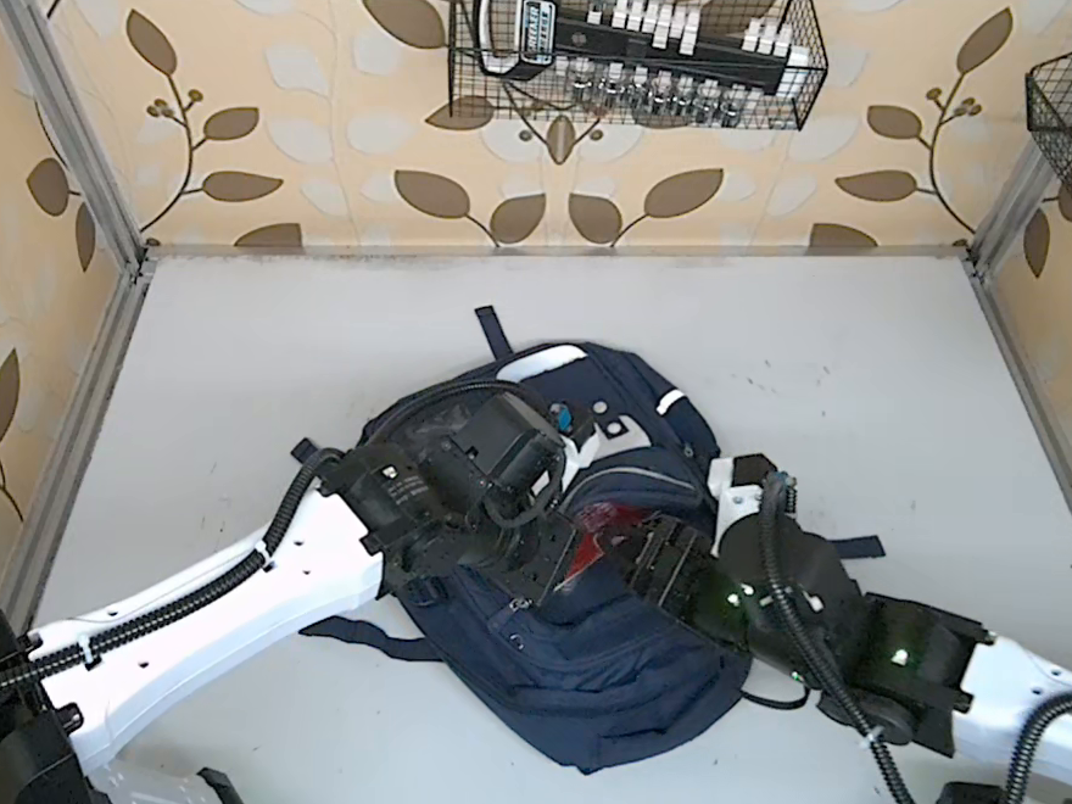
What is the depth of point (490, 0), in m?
0.86
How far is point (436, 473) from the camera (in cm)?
59.6
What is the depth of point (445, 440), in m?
0.60
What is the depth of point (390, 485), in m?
0.55
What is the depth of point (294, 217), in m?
1.22
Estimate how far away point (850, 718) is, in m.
0.55
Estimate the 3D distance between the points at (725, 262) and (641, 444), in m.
0.39
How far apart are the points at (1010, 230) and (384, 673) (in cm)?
98.2
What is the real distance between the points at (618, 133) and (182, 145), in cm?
55.3
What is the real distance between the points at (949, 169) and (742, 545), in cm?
79.7
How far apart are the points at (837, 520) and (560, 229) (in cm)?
52.5
